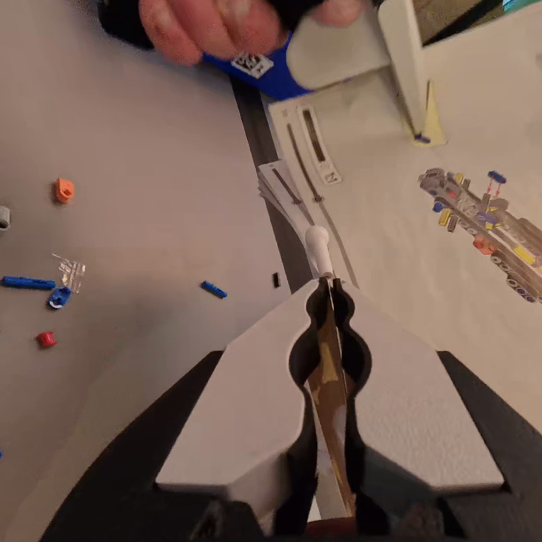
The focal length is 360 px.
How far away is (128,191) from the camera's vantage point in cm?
31.8

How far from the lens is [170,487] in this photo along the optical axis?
63mm

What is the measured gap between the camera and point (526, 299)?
0.145m

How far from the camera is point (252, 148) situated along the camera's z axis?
0.450m

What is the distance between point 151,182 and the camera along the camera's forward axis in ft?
1.103

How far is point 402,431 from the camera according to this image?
0.066 meters

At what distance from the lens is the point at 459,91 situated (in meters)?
0.192

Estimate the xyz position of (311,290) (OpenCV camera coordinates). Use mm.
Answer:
(15, 7, 120)

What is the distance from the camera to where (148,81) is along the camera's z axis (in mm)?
376

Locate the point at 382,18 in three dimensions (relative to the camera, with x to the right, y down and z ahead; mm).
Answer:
(51, -107, 166)

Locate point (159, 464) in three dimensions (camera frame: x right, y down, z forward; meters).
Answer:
(-0.020, 0.036, 0.067)

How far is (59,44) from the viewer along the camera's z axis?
1.070 ft
